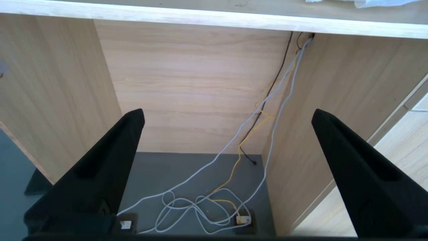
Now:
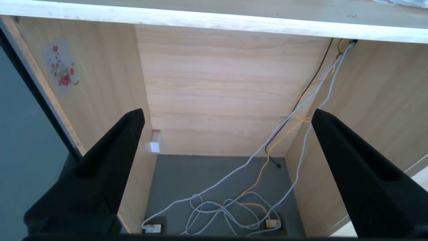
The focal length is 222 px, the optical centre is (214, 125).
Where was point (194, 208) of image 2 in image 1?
[166, 204]
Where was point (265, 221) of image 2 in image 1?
[236, 217]
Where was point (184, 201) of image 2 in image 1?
[155, 197]
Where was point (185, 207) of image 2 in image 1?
[156, 204]
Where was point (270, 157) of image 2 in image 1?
[245, 154]
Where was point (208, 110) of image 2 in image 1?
[178, 106]
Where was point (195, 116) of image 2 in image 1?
[166, 112]
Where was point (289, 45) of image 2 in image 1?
[249, 41]
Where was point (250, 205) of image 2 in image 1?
[221, 202]
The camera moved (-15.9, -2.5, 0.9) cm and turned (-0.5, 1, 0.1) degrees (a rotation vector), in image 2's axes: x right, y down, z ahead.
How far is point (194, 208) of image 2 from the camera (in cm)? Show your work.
In image 1: (166, 204)
Lens distortion: small
Corrected for the turn = (166, 204) rotated by (0.5, -1, -0.1) degrees = (162, 202)
Shift in x = 162 − 194 = -32 px
Pixels from centre = 162 − 214 = -52 px
Depth = (focal length × move right − pixels from centre × move ahead) ÷ shift = (222 × (-15.9) − (-52) × 0.9) ÷ (-32) = (-3529.8 − (-46.8)) ÷ (-32) = -3483 ÷ (-32) = 108.8 cm
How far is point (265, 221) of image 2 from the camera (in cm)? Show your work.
In image 1: (236, 217)
Lens distortion: small
Corrected for the turn = (236, 217) rotated by (0.5, -1, -0.1) degrees = (232, 215)
Shift in x = 232 − 265 = -33 px
Pixels from centre = 232 − 214 = 18 px
Depth = (focal length × move right − pixels from centre × move ahead) ÷ shift = (222 × (-15.9) − 18 × 0.9) ÷ (-33) = (-3529.8 − 16.2) ÷ (-33) = -3546 ÷ (-33) = 107.5 cm
